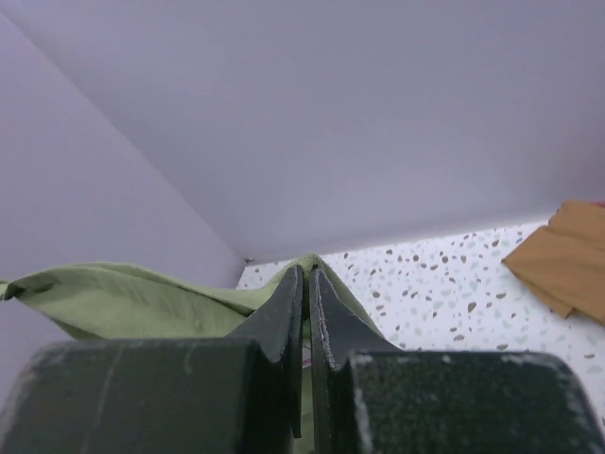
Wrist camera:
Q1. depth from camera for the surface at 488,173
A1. From the viewpoint of this photo, the surface at 488,173 is 76.9 cm away.

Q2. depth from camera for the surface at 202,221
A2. From the viewpoint of this photo, the surface at 202,221 is 116.4 cm away.

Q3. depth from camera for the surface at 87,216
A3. From the viewpoint of this photo, the surface at 87,216 is 87.4 cm away.

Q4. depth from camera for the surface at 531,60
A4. From the viewpoint of this photo, the surface at 531,60 is 59.3 cm away.

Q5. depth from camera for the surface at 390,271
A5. From the viewpoint of this photo, the surface at 390,271 is 90.4 cm away.

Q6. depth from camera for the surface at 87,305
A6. From the viewpoint of this photo, the surface at 87,305 is 29.2 cm away.

